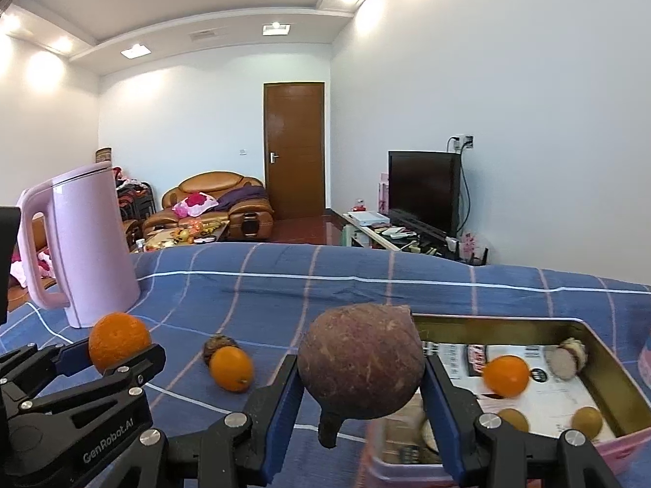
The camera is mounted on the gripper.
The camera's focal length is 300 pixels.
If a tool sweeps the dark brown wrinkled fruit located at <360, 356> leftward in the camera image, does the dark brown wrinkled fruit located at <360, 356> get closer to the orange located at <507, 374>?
no

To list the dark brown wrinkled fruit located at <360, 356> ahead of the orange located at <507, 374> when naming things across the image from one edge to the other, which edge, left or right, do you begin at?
left

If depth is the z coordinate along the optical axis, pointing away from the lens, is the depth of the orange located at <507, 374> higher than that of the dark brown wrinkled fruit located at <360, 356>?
yes

